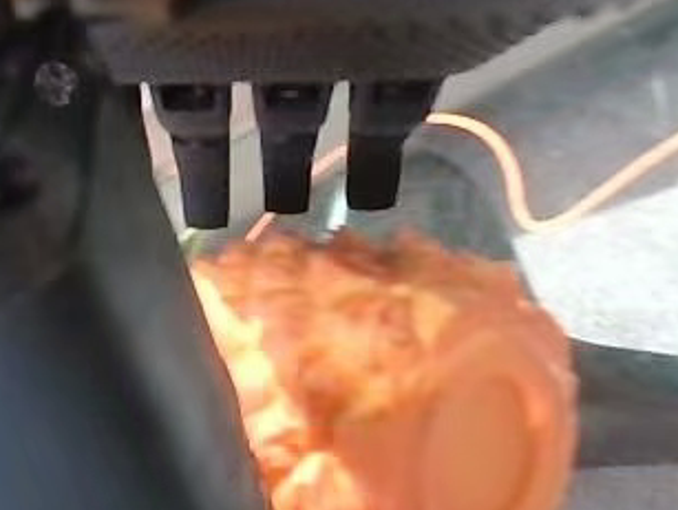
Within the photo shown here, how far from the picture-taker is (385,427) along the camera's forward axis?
0.445ft

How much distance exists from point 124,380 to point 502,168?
0.739 ft

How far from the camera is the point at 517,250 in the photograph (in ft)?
0.81

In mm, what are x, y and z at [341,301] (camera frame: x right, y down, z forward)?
(0, 10, 150)

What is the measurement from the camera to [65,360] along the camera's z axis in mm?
58

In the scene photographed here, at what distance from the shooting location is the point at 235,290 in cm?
16.4

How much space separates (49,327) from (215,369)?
26mm

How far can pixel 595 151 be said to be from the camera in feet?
0.79

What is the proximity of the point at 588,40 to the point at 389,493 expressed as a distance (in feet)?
0.64

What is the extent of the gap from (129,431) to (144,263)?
17 millimetres

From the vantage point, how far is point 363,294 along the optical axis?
15.0 centimetres

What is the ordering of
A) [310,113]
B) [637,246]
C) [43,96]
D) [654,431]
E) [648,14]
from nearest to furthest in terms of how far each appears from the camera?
1. [43,96]
2. [310,113]
3. [654,431]
4. [637,246]
5. [648,14]

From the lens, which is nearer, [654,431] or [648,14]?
[654,431]

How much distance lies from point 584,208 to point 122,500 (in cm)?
19.8

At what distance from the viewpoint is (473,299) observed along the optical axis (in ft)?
0.48

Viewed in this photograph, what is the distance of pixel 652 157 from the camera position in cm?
22.4

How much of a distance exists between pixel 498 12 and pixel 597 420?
0.498 ft

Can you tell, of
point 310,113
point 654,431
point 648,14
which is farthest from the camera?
point 648,14

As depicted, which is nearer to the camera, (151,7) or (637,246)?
(151,7)

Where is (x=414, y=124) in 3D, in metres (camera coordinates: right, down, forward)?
(0.012, -0.022, 0.115)

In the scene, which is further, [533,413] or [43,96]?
[533,413]

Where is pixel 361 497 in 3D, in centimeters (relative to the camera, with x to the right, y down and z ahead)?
(0.4, 4.7, 13.2)

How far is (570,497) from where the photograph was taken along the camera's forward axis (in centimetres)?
19.4
